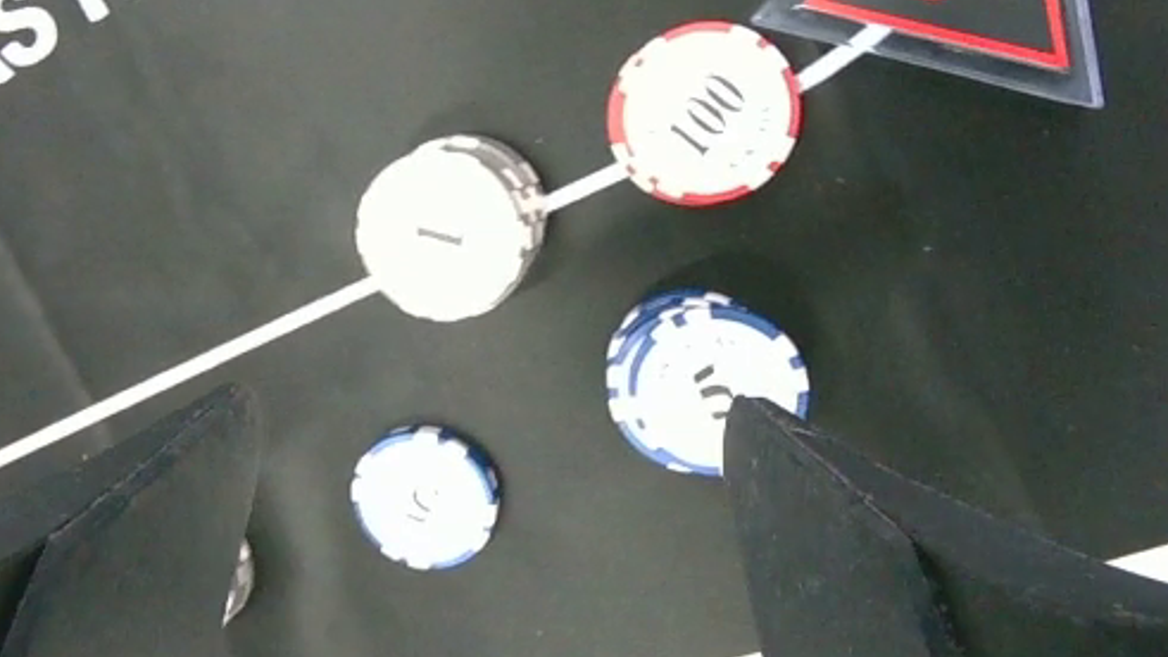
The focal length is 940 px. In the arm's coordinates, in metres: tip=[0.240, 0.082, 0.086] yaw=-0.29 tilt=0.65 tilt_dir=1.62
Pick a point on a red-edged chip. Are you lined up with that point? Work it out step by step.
Red-edged chip: pixel (707, 98)
Spot straight below the gripper: (583, 280)
Error right in the picture: about 0.028 m
Error up in the picture: about 0.045 m
Picture right, in the arm's axes = (cos(yaw), sin(yaw)) = (cos(-0.29), sin(-0.29)) = (0.958, -0.286)
Picture up, in the arm's axes = (-sin(yaw), cos(yaw)) = (0.286, 0.958)
Move = error right * picture right + error up * picture up = 0.028 * (0.958, -0.286) + 0.045 * (0.286, 0.958) = (0.040, 0.035) m
New position = tip + move = (0.240, 0.082) + (0.040, 0.035) = (0.280, 0.117) m
Distance to move = sqrt(0.040^2 + 0.035^2) = 0.053 m
Lined up (within 0.02 m)? 0.053 >= 0.02, so no
